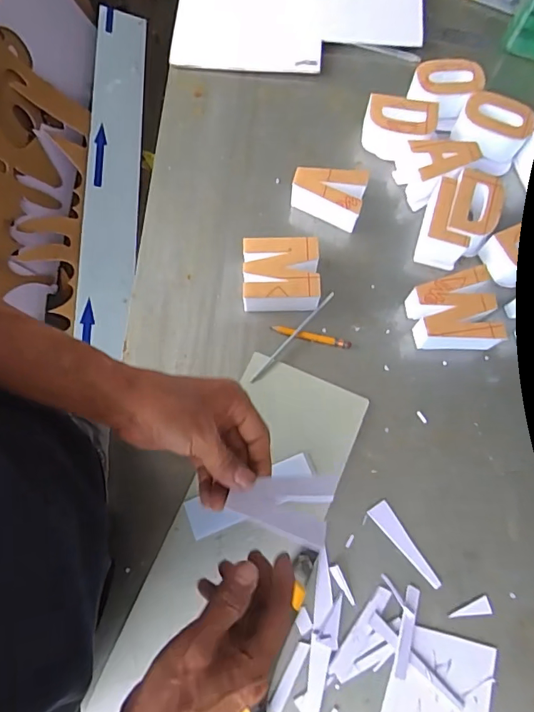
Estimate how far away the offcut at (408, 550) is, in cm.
46.8
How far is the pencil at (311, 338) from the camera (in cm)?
52.0
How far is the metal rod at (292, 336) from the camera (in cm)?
51.8
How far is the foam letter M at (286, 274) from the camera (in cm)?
52.2
